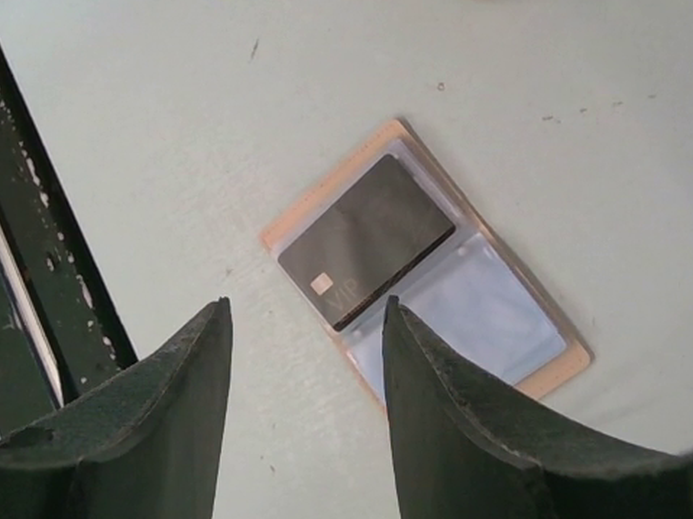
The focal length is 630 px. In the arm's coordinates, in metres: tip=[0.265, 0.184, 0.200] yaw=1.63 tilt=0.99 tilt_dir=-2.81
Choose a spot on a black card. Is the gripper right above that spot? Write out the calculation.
Black card: at (385, 226)
Spot straight below the gripper: (444, 291)
Error right in the image ≈ -0.029 m
Error up in the image ≈ 0.034 m
Image right, in the arm's axes = (cos(yaw), sin(yaw)) = (cos(1.63), sin(1.63)) = (-0.059, 0.998)
Image up, in the arm's axes = (-sin(yaw), cos(yaw)) = (-0.998, -0.059)
Move = error right · image right + error up · image up = -0.029 · (-0.059, 0.998) + 0.034 · (-0.998, -0.059) = (-0.032, -0.031) m
New position = tip + move = (0.265, 0.184) + (-0.032, -0.031) = (0.233, 0.153) m
Length of the move = √((-0.032)² + (-0.031)²) = 0.045 m
Lined up (within 0.02 m)? 0.045 ≥ 0.02, so no
